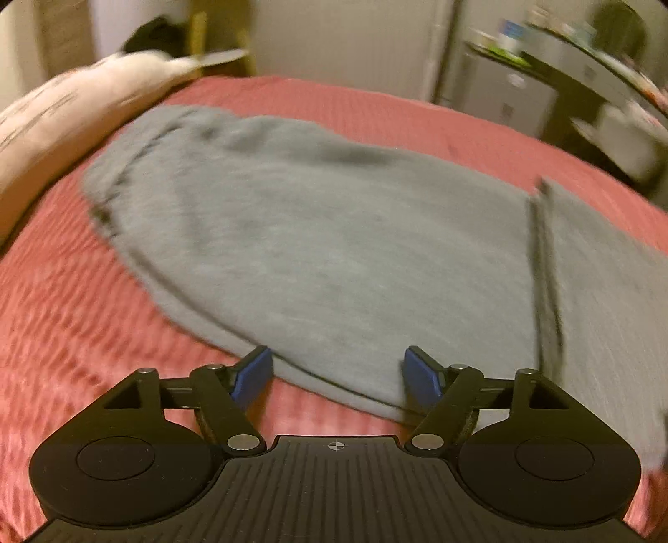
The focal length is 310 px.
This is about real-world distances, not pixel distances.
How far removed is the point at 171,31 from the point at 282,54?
2.344 ft

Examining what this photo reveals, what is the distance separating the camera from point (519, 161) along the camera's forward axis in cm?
36.9

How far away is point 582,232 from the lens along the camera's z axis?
22.8 cm

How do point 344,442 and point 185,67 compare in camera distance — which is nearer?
point 344,442

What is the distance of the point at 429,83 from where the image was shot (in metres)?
1.339

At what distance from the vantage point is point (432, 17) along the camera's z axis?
1228mm

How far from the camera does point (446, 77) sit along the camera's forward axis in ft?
4.223

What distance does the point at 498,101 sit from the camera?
44.81 inches

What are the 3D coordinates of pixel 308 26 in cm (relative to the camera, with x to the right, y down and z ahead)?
(-16.2, -146.6, 140.2)

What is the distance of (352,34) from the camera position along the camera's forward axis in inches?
55.44

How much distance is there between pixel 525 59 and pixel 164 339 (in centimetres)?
179.2

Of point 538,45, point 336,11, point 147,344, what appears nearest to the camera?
point 147,344

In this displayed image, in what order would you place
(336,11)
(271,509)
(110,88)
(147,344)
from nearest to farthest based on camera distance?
(271,509) < (147,344) < (110,88) < (336,11)

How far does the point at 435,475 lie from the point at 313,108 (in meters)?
0.462

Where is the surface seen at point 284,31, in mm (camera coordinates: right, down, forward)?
(-303, -1464, 1433)

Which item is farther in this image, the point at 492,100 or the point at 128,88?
the point at 492,100

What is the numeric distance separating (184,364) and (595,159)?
188.5cm

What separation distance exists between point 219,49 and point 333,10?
2.340 ft

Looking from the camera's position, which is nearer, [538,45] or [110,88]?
[110,88]

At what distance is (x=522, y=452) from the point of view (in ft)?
0.174

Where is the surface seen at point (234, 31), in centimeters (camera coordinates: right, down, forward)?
(-61.6, -149.1, 139.8)

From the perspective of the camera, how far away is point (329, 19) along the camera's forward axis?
1348mm

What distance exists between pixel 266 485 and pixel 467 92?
1.564 m
